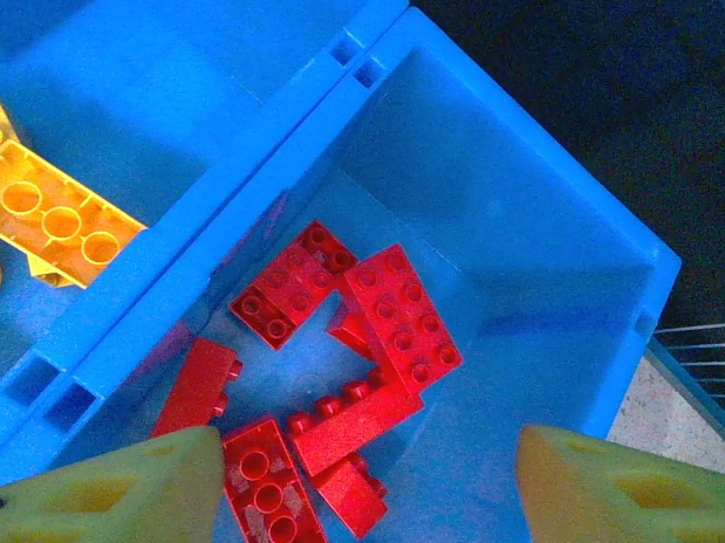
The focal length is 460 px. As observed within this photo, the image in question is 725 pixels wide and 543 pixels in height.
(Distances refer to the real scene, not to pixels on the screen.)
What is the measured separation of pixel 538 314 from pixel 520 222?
0.051 m

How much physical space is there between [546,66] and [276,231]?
0.170 metres

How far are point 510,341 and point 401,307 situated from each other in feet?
0.219

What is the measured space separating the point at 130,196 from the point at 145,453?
185 millimetres

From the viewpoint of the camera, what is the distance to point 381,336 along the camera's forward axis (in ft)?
0.663

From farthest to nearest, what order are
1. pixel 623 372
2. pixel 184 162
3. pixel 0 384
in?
pixel 184 162 > pixel 623 372 > pixel 0 384

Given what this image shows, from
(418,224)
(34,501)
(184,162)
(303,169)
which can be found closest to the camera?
(34,501)

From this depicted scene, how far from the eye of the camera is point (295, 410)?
23.4 cm

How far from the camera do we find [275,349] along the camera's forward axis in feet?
0.713

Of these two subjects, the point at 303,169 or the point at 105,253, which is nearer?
the point at 303,169

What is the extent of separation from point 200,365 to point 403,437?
116mm

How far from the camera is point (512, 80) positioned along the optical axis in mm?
265

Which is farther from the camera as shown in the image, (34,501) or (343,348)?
(343,348)

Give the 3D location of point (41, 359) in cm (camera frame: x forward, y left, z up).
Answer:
(11.2, 8.0, -2.2)

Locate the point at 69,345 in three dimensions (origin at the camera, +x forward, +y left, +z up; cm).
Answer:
(11.4, 7.4, -1.9)

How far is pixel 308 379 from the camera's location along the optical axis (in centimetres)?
23.9

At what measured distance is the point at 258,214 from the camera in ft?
0.447

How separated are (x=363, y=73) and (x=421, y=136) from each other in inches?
1.90

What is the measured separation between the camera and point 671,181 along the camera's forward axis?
250 millimetres

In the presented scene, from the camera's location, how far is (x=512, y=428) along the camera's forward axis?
0.186m

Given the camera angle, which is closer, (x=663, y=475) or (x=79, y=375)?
(x=663, y=475)

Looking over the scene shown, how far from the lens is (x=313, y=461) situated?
0.201 metres

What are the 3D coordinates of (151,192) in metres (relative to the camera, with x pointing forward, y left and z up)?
(0.232, 0.107, 0.040)
